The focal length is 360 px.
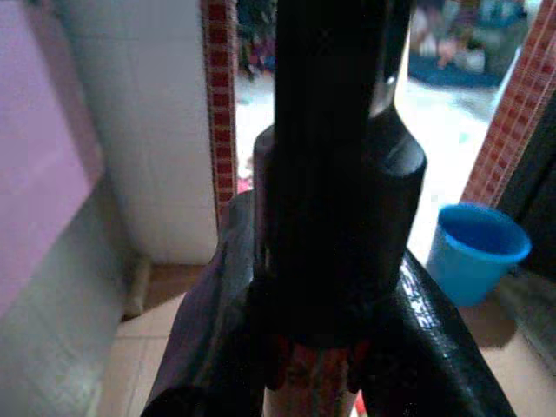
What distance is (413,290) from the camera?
0.063 m

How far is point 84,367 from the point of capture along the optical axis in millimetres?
753

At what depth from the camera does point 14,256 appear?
0.490 metres

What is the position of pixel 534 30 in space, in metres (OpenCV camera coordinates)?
(0.717, -0.505, 1.014)

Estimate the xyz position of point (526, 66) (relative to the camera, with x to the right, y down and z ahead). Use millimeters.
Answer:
(712, -413, 1037)

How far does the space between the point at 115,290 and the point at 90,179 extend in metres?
0.324

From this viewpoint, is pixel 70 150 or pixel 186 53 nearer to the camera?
pixel 70 150

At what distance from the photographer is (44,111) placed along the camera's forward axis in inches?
22.82

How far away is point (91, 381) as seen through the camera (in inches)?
30.73

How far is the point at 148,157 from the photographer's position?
0.935m

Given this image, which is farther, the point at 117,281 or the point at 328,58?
the point at 117,281

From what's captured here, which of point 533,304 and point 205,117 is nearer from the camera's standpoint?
point 205,117

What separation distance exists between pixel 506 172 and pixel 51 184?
119.9 cm

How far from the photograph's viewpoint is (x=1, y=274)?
46.4 cm

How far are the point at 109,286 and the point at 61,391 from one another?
25.7 centimetres

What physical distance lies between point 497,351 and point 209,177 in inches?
36.21

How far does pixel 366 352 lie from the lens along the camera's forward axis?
0.214 ft

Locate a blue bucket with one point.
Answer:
[477, 247]
